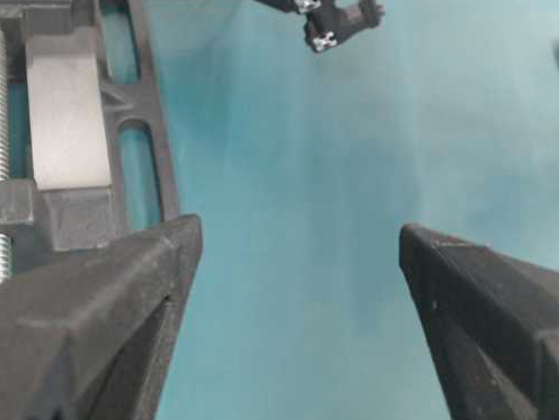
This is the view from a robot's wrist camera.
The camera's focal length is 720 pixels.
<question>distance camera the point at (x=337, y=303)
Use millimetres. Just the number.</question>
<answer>364</answer>
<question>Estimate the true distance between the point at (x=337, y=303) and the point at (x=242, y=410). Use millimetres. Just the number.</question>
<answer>73</answer>
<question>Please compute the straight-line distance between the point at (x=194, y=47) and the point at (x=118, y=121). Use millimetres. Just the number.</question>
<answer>80</answer>
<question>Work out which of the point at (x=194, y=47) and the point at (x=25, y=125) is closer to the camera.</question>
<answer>point at (x=25, y=125)</answer>
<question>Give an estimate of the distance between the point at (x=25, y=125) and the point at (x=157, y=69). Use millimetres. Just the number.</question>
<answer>87</answer>
